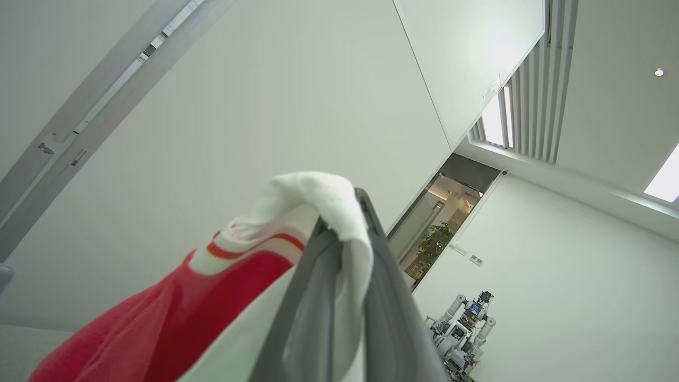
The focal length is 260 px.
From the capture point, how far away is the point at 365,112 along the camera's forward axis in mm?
785

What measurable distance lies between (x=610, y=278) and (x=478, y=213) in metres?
1.46

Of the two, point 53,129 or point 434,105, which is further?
point 434,105

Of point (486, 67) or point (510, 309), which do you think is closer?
point (486, 67)

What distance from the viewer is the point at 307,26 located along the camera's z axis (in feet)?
1.92

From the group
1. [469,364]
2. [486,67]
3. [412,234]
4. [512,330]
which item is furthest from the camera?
[412,234]

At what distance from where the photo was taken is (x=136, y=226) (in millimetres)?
552

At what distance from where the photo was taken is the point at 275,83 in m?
0.60

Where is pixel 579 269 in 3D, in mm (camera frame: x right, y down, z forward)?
(2718, 976, 2809)

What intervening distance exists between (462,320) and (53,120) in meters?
3.02

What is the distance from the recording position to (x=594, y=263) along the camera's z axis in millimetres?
2758

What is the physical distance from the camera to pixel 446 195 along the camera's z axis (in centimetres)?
415.8

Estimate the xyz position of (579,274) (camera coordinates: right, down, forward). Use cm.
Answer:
(269.6, 102.7, 278.4)

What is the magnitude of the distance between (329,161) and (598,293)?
3.56m

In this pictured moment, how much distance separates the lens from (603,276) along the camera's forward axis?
264.9 cm

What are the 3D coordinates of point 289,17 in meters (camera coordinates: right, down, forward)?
(-0.107, -0.360, 0.553)

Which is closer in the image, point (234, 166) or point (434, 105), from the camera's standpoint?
point (234, 166)

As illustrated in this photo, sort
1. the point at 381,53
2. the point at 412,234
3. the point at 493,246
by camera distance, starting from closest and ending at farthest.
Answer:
the point at 381,53 < the point at 493,246 < the point at 412,234

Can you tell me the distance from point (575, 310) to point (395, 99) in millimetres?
3353

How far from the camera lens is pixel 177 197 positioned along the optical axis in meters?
0.58

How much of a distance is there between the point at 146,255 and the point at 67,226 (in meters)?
0.16

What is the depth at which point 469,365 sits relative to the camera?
7.628 feet

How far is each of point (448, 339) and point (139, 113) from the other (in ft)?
9.23
